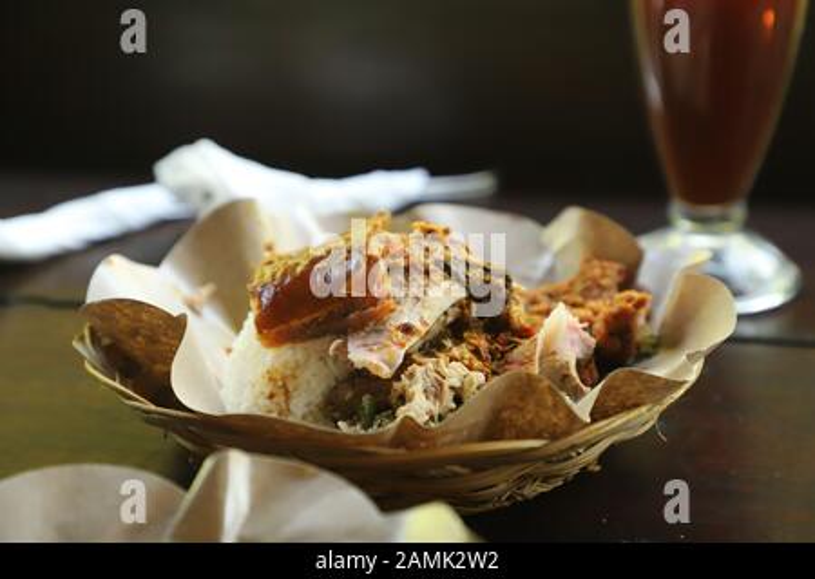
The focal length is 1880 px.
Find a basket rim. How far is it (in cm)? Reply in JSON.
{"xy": [421, 456], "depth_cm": 57.7}
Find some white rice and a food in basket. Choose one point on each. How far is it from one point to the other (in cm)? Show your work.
White rice: at (281, 377), depth ≈ 64.3 cm
Food in basket: at (419, 330), depth ≈ 63.3 cm
Gap in the image plane ≈ 5.0 cm
Depth gap = 64.3 - 63.3 = 1.0 cm
Distance = √(gap in the image plane² + depth gap²) = √(5.0² + 1.0²) = 5.1 cm
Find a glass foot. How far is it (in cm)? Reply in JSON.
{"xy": [738, 265], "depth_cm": 89.6}
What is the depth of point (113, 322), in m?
0.663
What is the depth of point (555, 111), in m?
1.199
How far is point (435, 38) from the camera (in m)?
1.204
